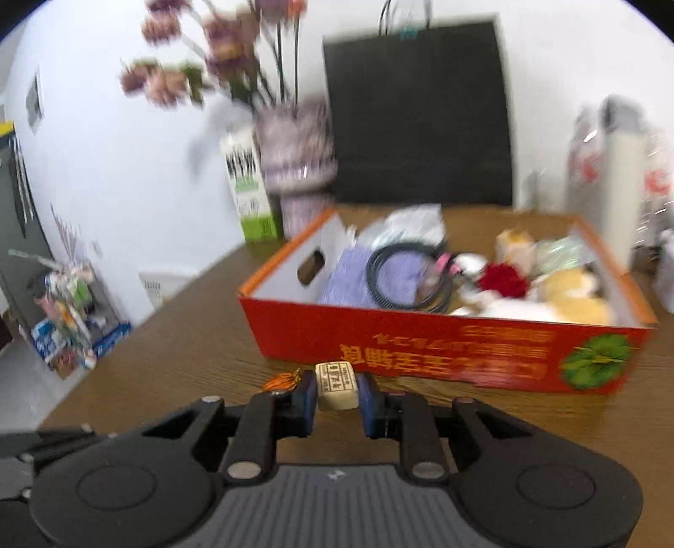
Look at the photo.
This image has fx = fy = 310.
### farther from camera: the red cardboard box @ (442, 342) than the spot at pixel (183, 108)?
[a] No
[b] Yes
a

